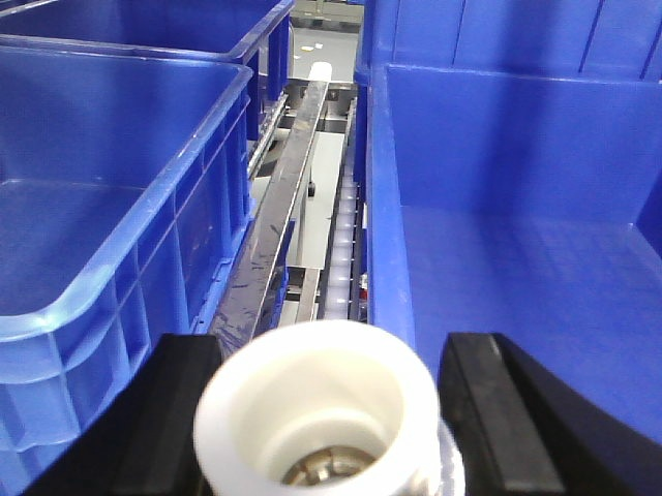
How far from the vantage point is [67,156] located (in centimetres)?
59.9

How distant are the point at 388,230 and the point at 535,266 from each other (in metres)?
0.31

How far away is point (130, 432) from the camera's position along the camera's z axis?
8.2 centimetres

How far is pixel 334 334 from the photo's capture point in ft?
0.33

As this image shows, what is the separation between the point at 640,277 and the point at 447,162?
228 mm

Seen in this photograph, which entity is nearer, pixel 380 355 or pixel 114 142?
pixel 380 355

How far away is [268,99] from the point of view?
885 mm

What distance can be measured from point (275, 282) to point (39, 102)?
1.109 ft

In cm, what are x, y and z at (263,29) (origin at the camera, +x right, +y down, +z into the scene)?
(-8.2, -24.7, 63.1)

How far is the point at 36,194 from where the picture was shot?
0.59 m

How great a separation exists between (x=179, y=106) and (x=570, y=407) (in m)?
0.54

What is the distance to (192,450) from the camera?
0.08 m

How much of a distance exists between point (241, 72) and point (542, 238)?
0.37m

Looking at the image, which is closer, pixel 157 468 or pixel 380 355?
pixel 157 468

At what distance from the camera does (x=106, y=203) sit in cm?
58.5

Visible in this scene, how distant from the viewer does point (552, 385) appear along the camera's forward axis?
8.9 centimetres

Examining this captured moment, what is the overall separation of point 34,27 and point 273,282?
0.60m

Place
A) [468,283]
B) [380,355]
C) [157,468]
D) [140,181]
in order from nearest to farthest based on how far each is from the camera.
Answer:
[157,468]
[380,355]
[468,283]
[140,181]

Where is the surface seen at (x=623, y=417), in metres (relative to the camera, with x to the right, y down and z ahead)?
(0.216, 0.139, 0.380)

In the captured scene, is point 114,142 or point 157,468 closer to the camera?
point 157,468

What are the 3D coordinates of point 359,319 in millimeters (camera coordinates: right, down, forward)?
(27, 81, 463)

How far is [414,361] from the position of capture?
0.10 meters

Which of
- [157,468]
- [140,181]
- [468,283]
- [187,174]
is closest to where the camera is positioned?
[157,468]
